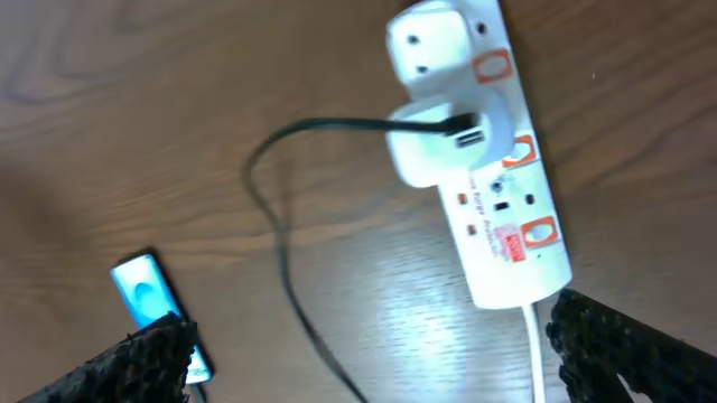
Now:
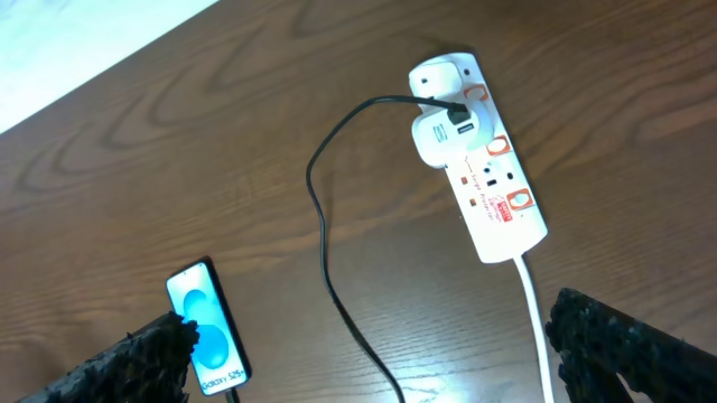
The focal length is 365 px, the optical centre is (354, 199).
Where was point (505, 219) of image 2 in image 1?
[515, 259]
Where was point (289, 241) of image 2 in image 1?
[242, 240]
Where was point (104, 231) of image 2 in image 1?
[37, 204]
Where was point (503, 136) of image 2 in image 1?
[528, 136]
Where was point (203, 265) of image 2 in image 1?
[149, 258]
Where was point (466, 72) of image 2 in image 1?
[480, 28]
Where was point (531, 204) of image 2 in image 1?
[555, 239]
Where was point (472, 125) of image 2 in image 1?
[481, 134]
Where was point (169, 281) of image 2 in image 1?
[114, 271]
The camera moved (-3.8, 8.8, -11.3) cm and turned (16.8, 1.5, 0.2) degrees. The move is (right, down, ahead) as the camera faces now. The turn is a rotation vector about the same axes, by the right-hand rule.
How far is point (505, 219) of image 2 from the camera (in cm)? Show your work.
Match in image 1: (515, 259)
Lens distortion: small
Without the rotation = (515, 259) rotated by (-16.8, -1.5, -0.2) degrees = (519, 376)
Disparity in y = 376 − 219 = 157 px
Pixels from centre = 376 − 199 = 177 px
Depth = (focal length × move down − pixels from centre × move ahead) / disparity = (365 × 8.8 − 177 × (-11.3)) / 157 = (3212 − (-2000.1)) / 157 = 5212.1 / 157 = 33.2 cm
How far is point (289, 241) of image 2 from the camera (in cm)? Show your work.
Match in image 1: (242, 240)
Lens distortion: small
Without the rotation = (242, 240) rotated by (-16.8, -1.5, -0.2) degrees = (222, 357)
Disparity in y = 357 − 241 = 116 px
Pixels from centre = 357 − 199 = 158 px
Depth = (focal length × move down − pixels from centre × move ahead) / disparity = (365 × 8.8 − 158 × (-11.3)) / 116 = (3212 − (-1785.4)) / 116 = 4997.4 / 116 = 43.1 cm
